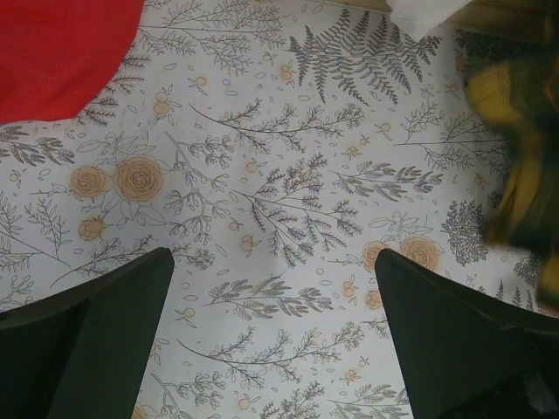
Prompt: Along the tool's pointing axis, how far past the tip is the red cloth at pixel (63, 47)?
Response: About 18.6 cm.

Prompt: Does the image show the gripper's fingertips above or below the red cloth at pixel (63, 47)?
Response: Below.

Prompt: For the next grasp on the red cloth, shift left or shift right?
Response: Left.

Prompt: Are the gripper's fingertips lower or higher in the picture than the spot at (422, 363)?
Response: Higher.

